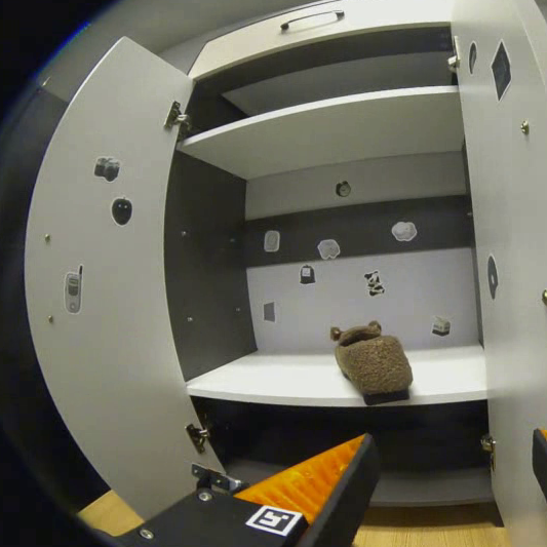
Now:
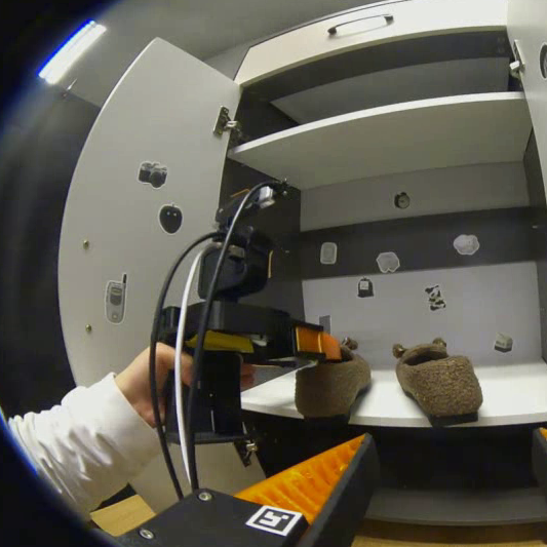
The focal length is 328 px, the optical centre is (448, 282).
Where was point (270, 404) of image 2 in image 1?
[216, 390]
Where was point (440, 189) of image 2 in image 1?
[380, 178]
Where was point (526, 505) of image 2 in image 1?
[468, 485]
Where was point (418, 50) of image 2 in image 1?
[364, 44]
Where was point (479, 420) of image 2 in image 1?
[410, 398]
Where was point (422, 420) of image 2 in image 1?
[358, 399]
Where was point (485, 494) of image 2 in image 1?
[428, 473]
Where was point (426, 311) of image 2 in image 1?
[366, 296]
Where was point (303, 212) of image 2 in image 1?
[248, 202]
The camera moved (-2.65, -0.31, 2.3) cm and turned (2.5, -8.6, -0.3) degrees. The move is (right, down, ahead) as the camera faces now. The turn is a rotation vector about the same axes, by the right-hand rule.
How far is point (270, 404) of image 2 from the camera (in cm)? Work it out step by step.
Same point in image 1: (216, 390)
Lens distortion: too large to triangulate
Depth by eye ~ 38.7 cm
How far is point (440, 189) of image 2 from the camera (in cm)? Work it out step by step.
Same point in image 1: (380, 178)
Lens distortion: too large to triangulate
Depth by eye ~ 65.9 cm
